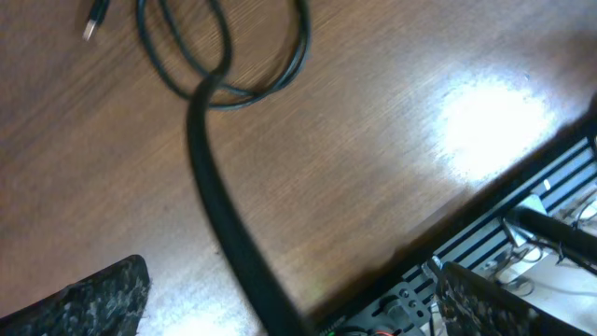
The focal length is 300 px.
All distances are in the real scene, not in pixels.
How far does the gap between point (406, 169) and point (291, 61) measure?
6.39 inches

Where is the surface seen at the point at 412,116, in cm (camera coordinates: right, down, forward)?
(11.5, -5.3, 30.7)

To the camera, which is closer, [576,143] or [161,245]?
[161,245]

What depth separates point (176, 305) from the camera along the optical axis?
31.7 cm

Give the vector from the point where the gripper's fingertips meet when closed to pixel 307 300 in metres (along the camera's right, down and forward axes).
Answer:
(0.010, 0.115, 0.247)

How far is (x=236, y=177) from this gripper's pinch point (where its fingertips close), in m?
0.209

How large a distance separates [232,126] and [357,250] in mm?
190

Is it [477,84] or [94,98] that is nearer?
[94,98]

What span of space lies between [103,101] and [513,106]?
40.4 cm

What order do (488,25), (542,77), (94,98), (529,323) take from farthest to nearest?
(542,77) > (488,25) > (94,98) > (529,323)

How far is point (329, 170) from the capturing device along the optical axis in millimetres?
307

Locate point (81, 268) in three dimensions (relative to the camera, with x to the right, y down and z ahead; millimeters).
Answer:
(-211, 97, 291)

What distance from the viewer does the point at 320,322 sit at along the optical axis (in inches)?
13.27

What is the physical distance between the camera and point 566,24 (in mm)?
309

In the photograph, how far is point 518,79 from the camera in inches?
12.40

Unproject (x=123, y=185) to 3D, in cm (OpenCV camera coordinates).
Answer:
(-16.2, 1.5, 27.8)

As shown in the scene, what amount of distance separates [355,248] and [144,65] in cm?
27.4

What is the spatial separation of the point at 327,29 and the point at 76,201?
0.910 ft

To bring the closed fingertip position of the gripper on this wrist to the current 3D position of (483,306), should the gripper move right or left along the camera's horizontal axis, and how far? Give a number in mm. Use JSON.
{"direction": "right", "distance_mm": 47}

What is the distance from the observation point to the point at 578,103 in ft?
1.097

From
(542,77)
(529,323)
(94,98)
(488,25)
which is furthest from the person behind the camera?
(542,77)

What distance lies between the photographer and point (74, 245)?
0.933 feet

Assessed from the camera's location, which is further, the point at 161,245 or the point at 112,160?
the point at 161,245

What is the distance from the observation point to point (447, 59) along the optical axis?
0.298 m

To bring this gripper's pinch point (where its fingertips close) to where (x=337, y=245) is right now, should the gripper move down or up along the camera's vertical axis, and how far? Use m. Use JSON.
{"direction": "down", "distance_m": 0.050}

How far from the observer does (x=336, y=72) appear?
0.283m

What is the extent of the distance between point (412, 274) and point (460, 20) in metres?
0.269
